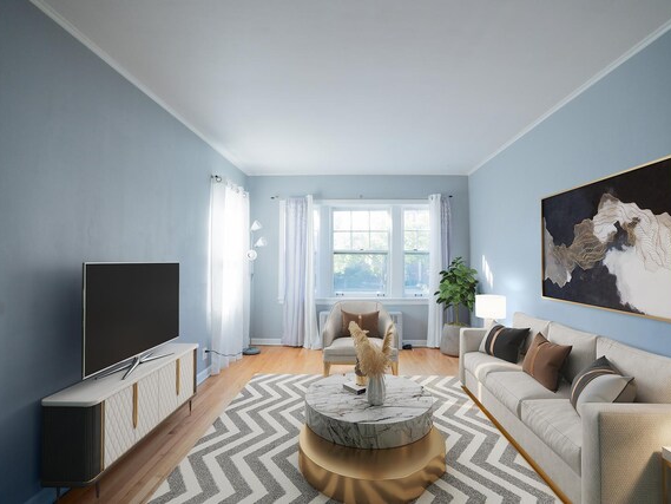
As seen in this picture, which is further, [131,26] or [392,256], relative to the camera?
[392,256]

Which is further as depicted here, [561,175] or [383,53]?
[561,175]

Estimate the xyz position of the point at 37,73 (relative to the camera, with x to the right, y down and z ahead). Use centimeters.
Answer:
(-165, -99, 208)

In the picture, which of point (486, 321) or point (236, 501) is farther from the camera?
point (486, 321)

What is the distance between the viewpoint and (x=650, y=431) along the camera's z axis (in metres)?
1.74

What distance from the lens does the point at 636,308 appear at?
2.40 metres

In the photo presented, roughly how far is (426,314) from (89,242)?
469cm

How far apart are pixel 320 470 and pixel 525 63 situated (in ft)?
9.83

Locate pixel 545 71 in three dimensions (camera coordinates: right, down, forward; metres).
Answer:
(1.56, -1.34, 2.68)

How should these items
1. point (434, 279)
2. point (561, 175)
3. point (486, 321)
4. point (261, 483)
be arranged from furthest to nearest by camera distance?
1. point (434, 279)
2. point (486, 321)
3. point (561, 175)
4. point (261, 483)

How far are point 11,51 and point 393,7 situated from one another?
2012 millimetres

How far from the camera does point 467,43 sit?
2.34 metres

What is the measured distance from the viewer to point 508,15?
2071mm

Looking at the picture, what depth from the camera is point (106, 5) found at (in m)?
2.07

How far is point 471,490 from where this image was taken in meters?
2.15

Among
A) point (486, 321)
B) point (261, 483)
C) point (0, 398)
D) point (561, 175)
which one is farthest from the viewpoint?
point (486, 321)

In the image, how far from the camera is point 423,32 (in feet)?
7.36

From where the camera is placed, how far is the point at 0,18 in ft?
6.12

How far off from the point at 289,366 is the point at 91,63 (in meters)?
3.70

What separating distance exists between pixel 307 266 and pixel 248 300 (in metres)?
1.04

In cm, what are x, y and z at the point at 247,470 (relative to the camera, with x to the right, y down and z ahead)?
(-57, 142, 240)

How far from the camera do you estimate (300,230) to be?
19.0ft

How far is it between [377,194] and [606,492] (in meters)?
4.72
